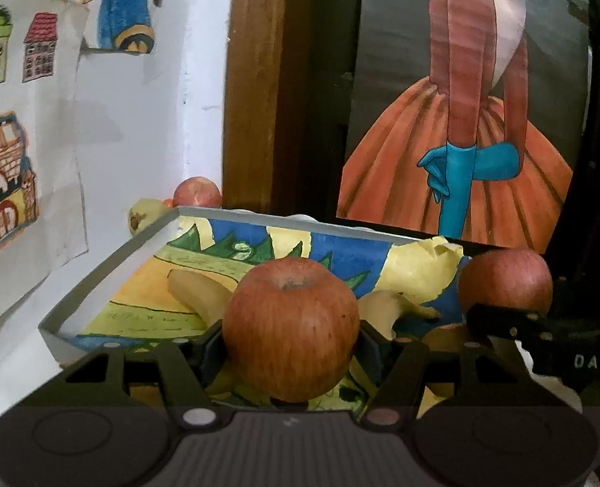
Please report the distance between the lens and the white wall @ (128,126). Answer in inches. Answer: It's 12.0 inches away.
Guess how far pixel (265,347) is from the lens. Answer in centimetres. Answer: It's about 11.2 centimetres away.
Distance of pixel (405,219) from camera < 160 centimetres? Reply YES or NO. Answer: YES.
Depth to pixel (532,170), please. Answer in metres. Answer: Maybe 0.563 metres.
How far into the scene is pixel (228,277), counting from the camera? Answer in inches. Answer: About 12.0 inches from the camera.
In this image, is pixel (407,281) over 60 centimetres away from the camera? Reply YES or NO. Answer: NO.
